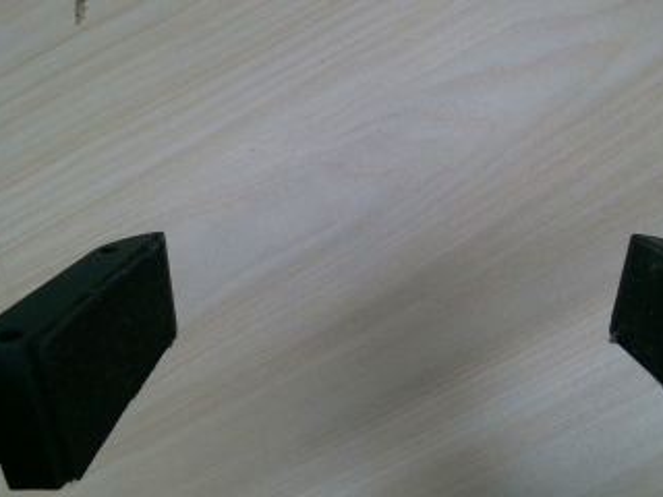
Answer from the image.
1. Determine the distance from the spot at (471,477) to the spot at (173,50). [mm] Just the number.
208
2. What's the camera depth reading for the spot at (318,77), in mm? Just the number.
185
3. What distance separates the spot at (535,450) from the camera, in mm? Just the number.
148
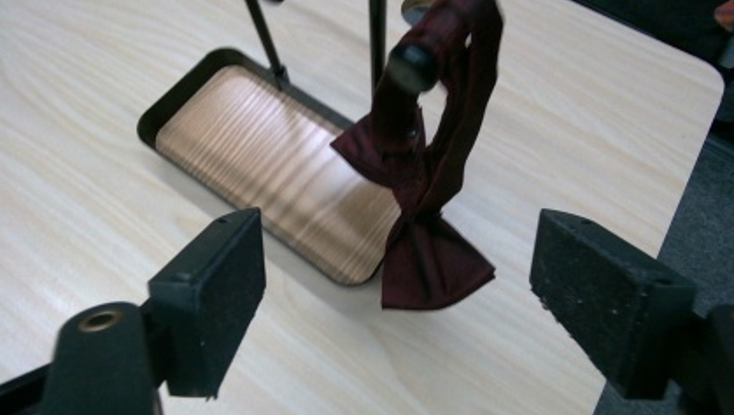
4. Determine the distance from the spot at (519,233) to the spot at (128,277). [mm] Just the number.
274
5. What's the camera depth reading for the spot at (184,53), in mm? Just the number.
325
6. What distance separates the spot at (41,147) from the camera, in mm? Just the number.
293
